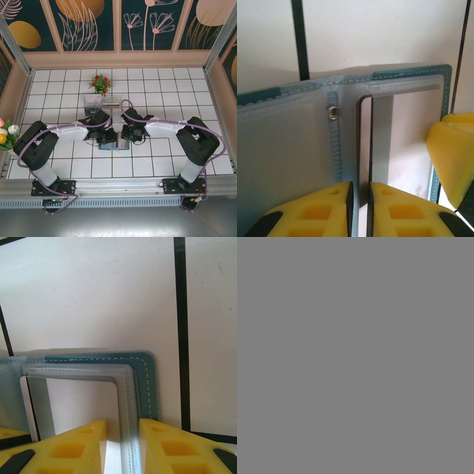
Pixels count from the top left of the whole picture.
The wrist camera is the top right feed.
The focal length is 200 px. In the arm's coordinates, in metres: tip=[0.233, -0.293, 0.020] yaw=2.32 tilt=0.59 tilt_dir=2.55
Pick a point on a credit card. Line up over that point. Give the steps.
Credit card: at (403, 138)
Going straight down, the gripper lands at: (361, 190)
Offset right in the picture ≈ 0.027 m
Offset up in the picture ≈ 0.020 m
Picture right, in the arm's axes = (cos(yaw), sin(yaw)) = (cos(2.32), sin(2.32)) = (-0.681, 0.732)
Picture up, in the arm's axes = (-sin(yaw), cos(yaw)) = (-0.732, -0.681)
Move = offset right × picture right + offset up × picture up = 0.027 × (-0.681, 0.732) + 0.020 × (-0.732, -0.681) = (-0.033, 0.006) m
Target = tip + move = (0.233, -0.293) + (-0.033, 0.006) = (0.200, -0.287) m
Distance to move = √((-0.033)² + 0.006²) = 0.034 m
Lined up already (within 0.02 m)? 0.034 ≥ 0.02, so no
